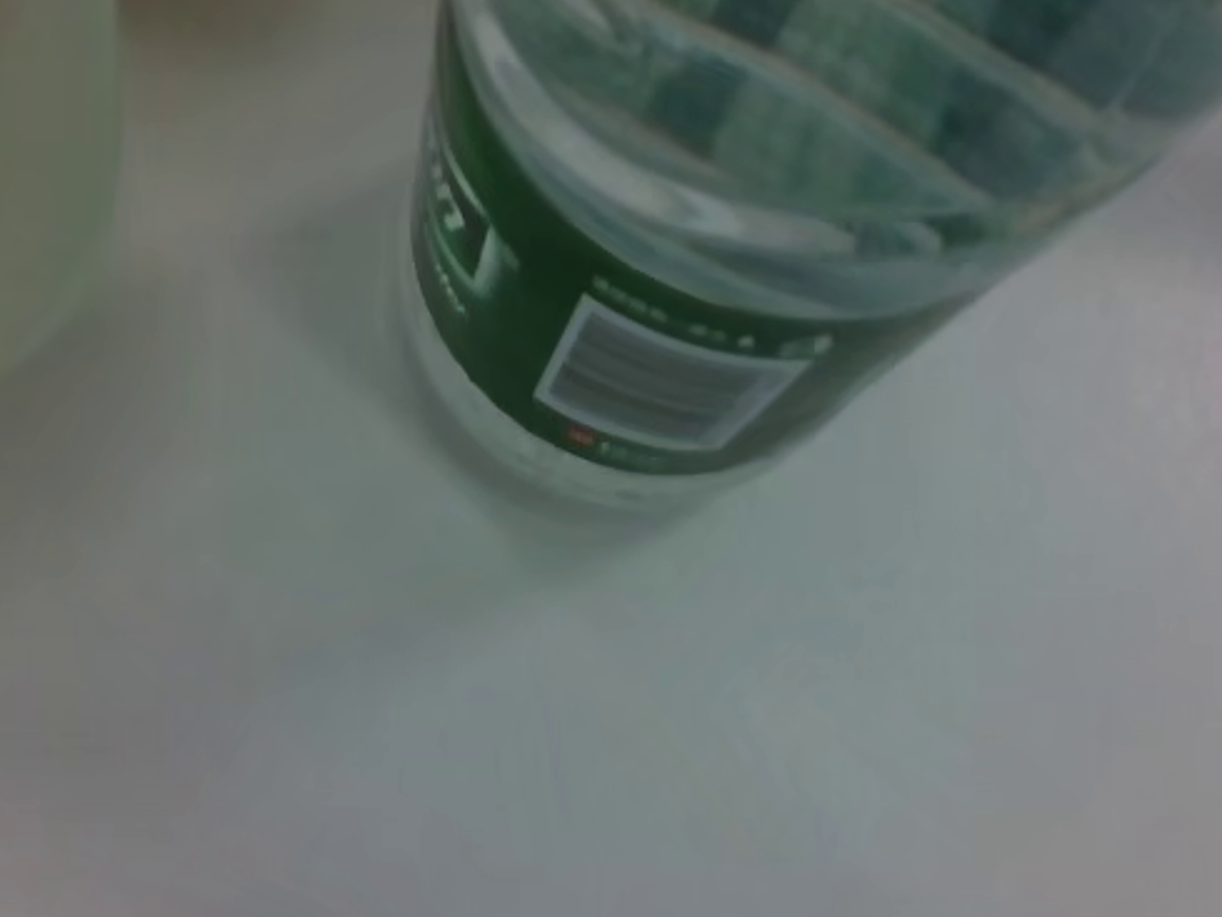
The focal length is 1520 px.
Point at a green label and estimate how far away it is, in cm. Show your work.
Position in the image: (635, 376)
Endpoints: (420, 184), (828, 417)
Apparent size = √((828 - 420)² + (417 - 184)²) = 470 px
Physical size ≈ 5.0 cm
Distance from the camera = focal length · physical size / apparent size = 1520 · 5.0 / 470 = 16.2 cm
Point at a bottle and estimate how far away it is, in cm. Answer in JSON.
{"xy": [748, 138], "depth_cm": 11.0}
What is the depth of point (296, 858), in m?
0.191
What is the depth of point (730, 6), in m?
0.102
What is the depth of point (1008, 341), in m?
0.215
